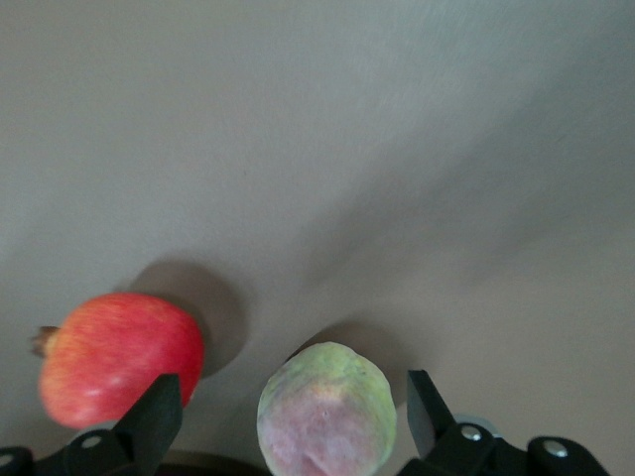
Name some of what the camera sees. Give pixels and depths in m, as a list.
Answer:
- fuzzy fruit (326,409): 0.175 m

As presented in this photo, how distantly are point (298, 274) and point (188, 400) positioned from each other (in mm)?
92

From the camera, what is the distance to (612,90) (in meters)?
0.201

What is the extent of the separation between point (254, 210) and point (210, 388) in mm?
120

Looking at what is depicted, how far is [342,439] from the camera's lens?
171 mm

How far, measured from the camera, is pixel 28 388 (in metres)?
0.258

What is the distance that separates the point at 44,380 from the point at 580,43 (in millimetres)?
315

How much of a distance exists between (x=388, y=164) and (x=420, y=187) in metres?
0.022

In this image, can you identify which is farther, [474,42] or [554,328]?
[554,328]

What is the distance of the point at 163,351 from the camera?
192 mm

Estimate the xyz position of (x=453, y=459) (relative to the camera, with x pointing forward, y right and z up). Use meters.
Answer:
(0.094, 0.033, -0.054)

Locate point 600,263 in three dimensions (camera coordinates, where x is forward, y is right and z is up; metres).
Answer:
(0.217, 0.160, -0.014)

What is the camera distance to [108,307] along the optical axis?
192mm

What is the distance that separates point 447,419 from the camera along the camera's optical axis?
114mm

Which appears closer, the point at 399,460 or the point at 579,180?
the point at 579,180

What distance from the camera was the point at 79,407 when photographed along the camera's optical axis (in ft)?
0.564

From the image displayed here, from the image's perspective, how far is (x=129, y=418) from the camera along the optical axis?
11.5cm
